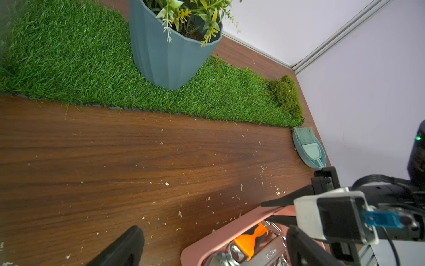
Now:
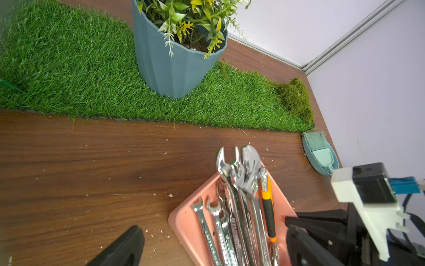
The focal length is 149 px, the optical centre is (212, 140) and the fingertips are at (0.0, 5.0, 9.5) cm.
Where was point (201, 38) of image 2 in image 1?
[197, 30]
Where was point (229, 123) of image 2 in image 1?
[223, 116]
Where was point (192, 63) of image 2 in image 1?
[189, 52]
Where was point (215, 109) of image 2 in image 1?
[210, 102]
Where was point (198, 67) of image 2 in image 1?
[194, 57]
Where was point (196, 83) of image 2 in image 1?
[191, 75]
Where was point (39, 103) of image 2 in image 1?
[31, 88]
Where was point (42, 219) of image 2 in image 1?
[35, 205]
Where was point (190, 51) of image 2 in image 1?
[186, 39]
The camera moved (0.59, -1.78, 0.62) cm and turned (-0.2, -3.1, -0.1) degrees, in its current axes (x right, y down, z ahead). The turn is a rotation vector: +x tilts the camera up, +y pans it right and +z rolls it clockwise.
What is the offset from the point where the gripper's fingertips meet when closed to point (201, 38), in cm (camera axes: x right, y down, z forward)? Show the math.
Same point in image 1: (197, 30)
Lens distortion: small
Corrected for the turn = (197, 30) rotated by (0.2, 3.1, 0.1) degrees = (205, 30)
Disparity in y = 30 - 38 = -8 px, too small to triangulate
Depth by eye ≈ 24.2 cm
Right of the camera ≈ -1.8 cm
Down from the camera ≈ -15.5 cm
Offset = (right, down, depth) - fingertips = (-1.8, -15.5, 24.2) - (0.0, 5.0, 9.5) = (-1.8, -20.5, 14.7) cm
Between the fingers? no
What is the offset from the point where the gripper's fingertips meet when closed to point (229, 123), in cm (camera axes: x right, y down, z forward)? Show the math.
Same point in image 1: (223, 116)
Lens distortion: small
Corrected for the turn = (223, 116) rotated by (0.2, 3.1, 0.1) degrees = (231, 115)
Disparity in y = 115 - 123 = -8 px, too small to triangulate
Depth by eye ≈ 33.9 cm
Right of the camera ≈ 3.8 cm
Down from the camera ≈ -3.6 cm
Offset = (right, down, depth) - fingertips = (3.8, -3.6, 33.9) - (0.0, 5.0, 9.5) = (3.8, -8.6, 24.4) cm
Between the fingers? no
